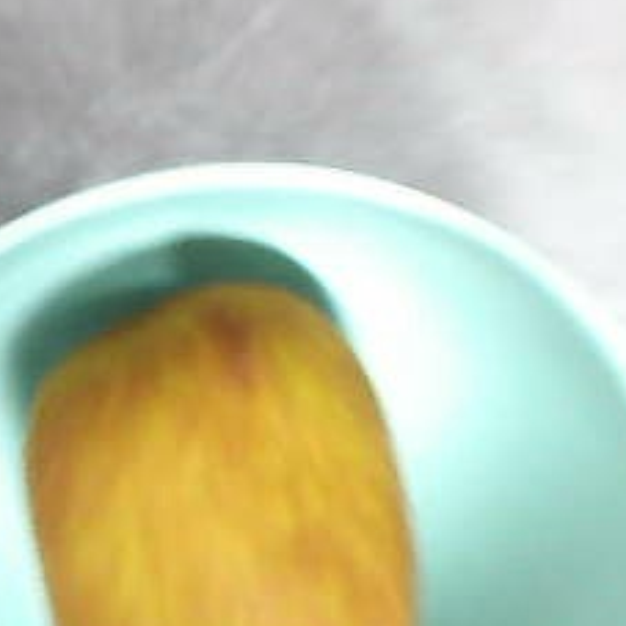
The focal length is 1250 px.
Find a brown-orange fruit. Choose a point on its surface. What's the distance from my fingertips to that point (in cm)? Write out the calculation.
Where the fingertips would meet: pixel (295, 567), depth ~ 12.3 cm
Brown-orange fruit: pixel (219, 506), depth ~ 16.7 cm
Ahead = object depth - fingertip depth = 16.7 - 12.3 = 4.4 cm
Right of the fingertips ~ -1.0 cm
Down from the fingertips ~ 0.2 cm
Total distance = sqrt(ahead**2 + right**2 + down**2) = sqrt(4.4**2 + (-1.0)**2 + 0.2**2) = 4.5 cm
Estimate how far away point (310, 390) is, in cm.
17.1
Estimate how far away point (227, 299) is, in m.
0.177
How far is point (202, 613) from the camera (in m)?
0.168
